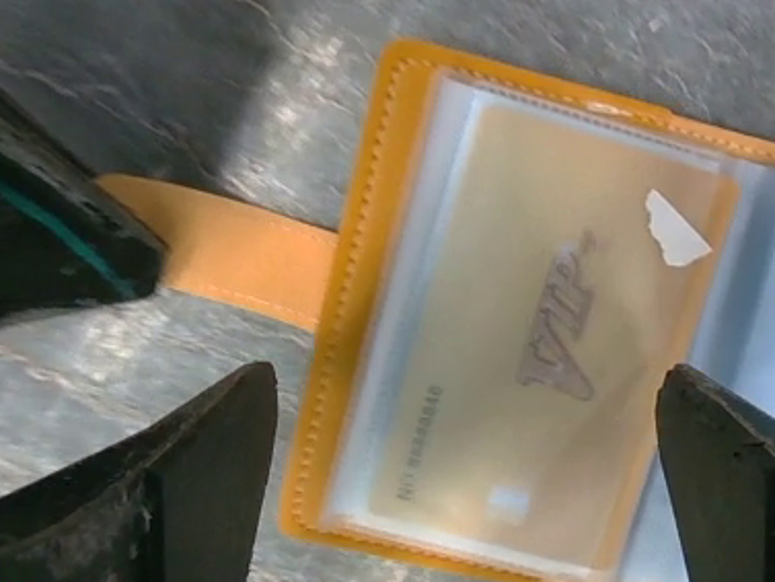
What is the projected distance from the fingertips to the gold credit card along the approach direction, in m? Round it. Digits only. 0.02
Is the gold credit card rightward of where the gripper currently is? (yes/no) yes
